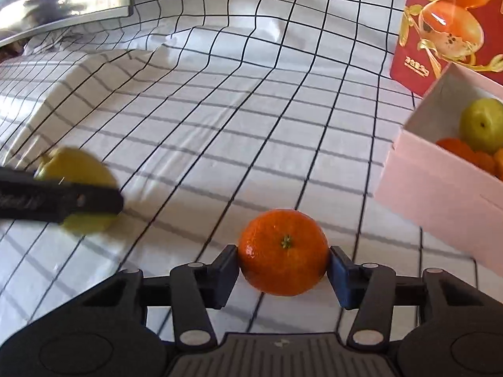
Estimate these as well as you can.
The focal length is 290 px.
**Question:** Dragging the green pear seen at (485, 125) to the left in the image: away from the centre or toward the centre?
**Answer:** toward the centre

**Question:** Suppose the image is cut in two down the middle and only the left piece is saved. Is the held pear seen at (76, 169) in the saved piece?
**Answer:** yes

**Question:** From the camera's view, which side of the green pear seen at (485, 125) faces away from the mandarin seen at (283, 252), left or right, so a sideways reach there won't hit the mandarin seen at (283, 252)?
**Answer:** right

